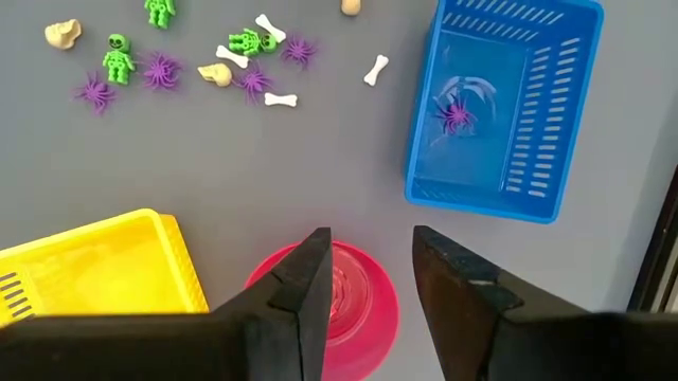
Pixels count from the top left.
What's the along-axis gap between the gripper tips and the pink bowl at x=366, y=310? Write numbers in words. six inches
wrist camera vertical offset from the gripper axis to the yellow tray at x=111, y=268
Write numbers in words. down by four inches
Camera view: the yellow tray left or right of the gripper? left
how far is the hand from the white bone at x=382, y=59 at the finger tips
Write numbers in words. eight inches
